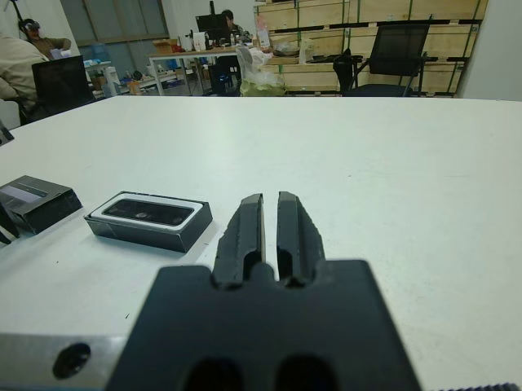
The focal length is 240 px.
Roughly how long would you say the box at pixel (148,232) is in centimetres? Roughly is fine. Answer in a sentence.
Judging from the image, the box at pixel (148,232) is about 11 cm long.
What's the 3D distance the box at pixel (148,232) to the lid at pixel (37,199) in centimetres? Roughly is fine. Answer in a sentence.
The box at pixel (148,232) and the lid at pixel (37,199) are 15 cm apart.
Which is further into the scene, the box at pixel (148,232) or the person at pixel (24,57)? Answer in a sentence.
Comparing the person at pixel (24,57) and the box at pixel (148,232), the more distant object is the person.
What's the depth to the lid at pixel (37,199) in centimetres? Roughly is fine. Answer in a sentence.
The lid at pixel (37,199) is at a depth of 25 cm.
